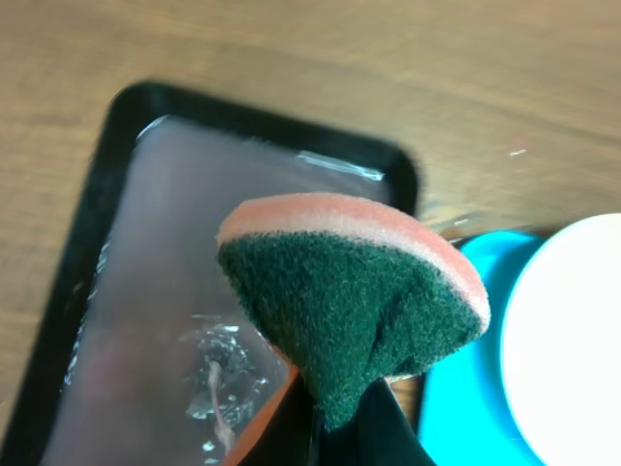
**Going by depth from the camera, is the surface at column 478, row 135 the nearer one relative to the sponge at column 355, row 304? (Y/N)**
N.

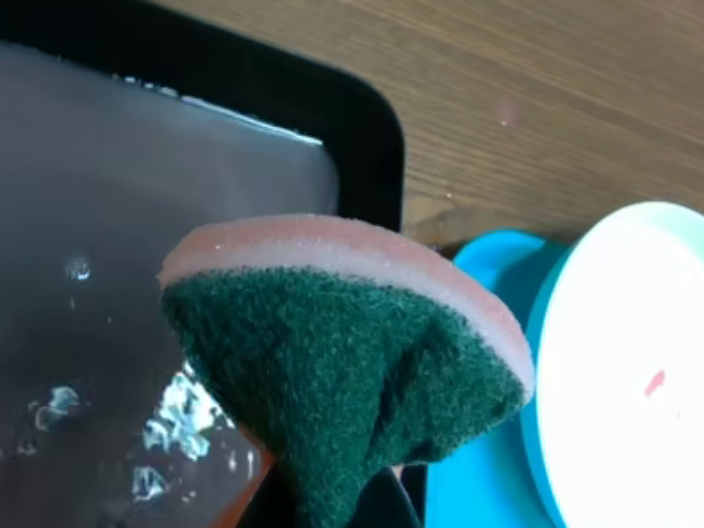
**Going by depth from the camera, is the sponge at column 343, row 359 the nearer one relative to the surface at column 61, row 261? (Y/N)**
Y.

